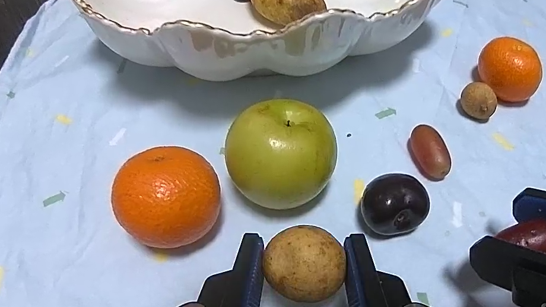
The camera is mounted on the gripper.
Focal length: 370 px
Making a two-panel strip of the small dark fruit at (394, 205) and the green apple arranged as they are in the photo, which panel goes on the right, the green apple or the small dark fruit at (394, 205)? The small dark fruit
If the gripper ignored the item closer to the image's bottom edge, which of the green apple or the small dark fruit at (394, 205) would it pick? The green apple
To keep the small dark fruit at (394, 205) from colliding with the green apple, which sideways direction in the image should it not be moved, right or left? Left
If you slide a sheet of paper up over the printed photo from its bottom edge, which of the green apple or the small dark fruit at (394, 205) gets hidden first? The small dark fruit
